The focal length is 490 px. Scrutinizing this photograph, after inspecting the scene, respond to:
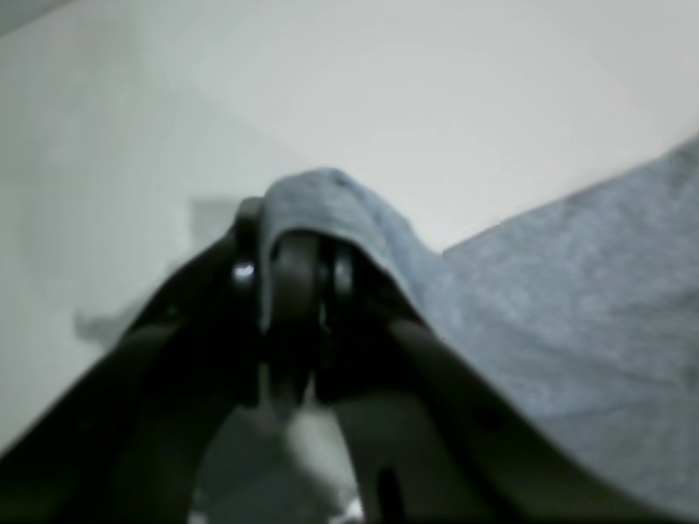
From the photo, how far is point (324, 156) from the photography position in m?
0.293

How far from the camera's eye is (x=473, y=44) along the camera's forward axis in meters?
0.310

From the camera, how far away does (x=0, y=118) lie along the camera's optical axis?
311 mm

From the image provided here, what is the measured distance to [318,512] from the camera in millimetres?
249

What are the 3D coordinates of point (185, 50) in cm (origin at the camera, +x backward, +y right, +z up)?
(-31.5, -11.0, 14.2)

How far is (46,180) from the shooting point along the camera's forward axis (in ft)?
0.975

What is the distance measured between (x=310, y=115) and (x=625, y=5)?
0.656 ft

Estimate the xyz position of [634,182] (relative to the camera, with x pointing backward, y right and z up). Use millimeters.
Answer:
(-282, 149, 42)

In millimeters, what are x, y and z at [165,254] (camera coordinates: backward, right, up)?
(-281, -111, 4)

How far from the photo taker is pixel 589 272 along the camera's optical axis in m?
0.275

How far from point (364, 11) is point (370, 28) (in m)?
0.013

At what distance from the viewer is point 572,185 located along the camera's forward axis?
11.39 inches

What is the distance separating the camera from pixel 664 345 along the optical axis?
10.50 inches

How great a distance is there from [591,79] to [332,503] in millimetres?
280

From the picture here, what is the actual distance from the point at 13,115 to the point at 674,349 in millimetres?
423

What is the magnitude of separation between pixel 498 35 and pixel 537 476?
0.308m

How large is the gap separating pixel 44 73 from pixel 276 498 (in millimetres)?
321

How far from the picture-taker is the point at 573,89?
30.4 cm
